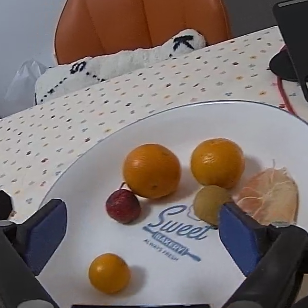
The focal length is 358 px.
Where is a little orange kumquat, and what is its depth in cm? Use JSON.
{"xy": [109, 272], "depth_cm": 20.4}
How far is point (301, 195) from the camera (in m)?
0.20
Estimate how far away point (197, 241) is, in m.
0.22
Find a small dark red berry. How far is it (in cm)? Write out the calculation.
Pixel: (123, 204)
Edges: (110, 194), (136, 219)
Span in pixels = sqrt((136 - 110)^2 + (219 - 194)^2) = 36 px
Real span ≈ 2.7 cm
Distance from the camera = focal length * real span / span in pixels = 358 * 2.7 / 36 = 26.9 cm
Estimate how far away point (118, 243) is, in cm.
24.8
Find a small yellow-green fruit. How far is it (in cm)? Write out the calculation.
Pixel: (208, 202)
Edges: (201, 220), (218, 186)
Span in pixels = sqrt((218 - 201)^2 + (220 - 186)^2) = 38 px
Real span ≈ 2.4 cm
Distance from the camera = focal length * real span / span in pixels = 358 * 2.4 / 38 = 22.6 cm
